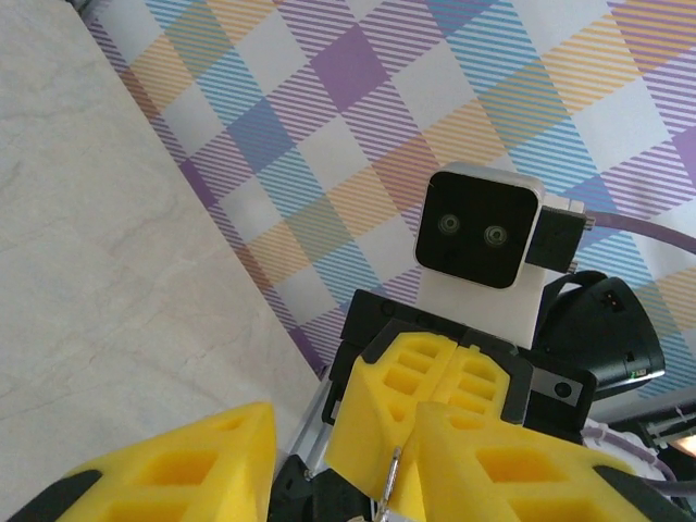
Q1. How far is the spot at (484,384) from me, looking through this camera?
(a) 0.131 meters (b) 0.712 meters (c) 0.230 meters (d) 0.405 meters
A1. a

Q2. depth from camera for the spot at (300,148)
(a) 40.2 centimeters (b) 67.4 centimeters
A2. b

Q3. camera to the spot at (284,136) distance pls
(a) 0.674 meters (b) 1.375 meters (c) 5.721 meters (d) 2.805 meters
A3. a

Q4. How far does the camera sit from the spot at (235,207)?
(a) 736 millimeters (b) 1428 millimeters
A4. a

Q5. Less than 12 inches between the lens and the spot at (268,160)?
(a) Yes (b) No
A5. b

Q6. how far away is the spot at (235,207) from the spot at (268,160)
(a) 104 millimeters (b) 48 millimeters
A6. a

